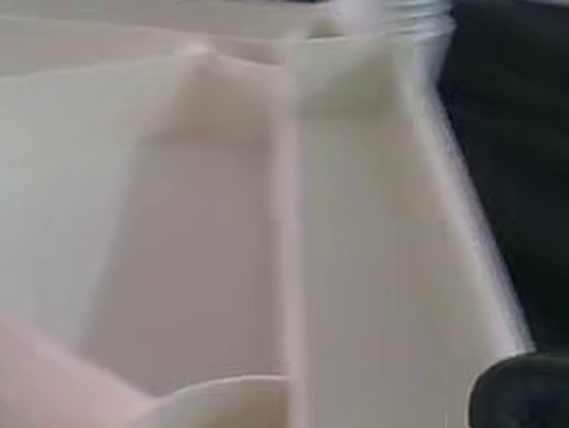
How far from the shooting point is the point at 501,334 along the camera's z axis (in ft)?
0.718

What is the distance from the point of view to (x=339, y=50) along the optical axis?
0.325 metres

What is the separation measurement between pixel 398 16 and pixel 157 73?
0.293 ft

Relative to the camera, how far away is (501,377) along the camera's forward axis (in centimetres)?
9.7

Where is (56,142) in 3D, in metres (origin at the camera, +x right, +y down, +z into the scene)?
(-0.080, -0.025, 0.300)

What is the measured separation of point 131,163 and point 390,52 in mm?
103

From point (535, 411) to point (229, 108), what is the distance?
23.8 centimetres

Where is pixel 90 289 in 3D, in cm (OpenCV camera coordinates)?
(-5.3, 2.1, 23.0)

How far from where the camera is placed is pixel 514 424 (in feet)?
0.301

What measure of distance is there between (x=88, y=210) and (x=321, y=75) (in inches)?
4.10

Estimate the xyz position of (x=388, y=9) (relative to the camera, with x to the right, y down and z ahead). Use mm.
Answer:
(36, -72, 324)

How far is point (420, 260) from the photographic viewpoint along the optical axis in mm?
258

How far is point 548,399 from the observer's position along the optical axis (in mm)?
90

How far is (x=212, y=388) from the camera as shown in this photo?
6.46 inches

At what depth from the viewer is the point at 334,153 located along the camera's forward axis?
30.2 cm

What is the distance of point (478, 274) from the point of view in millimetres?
243
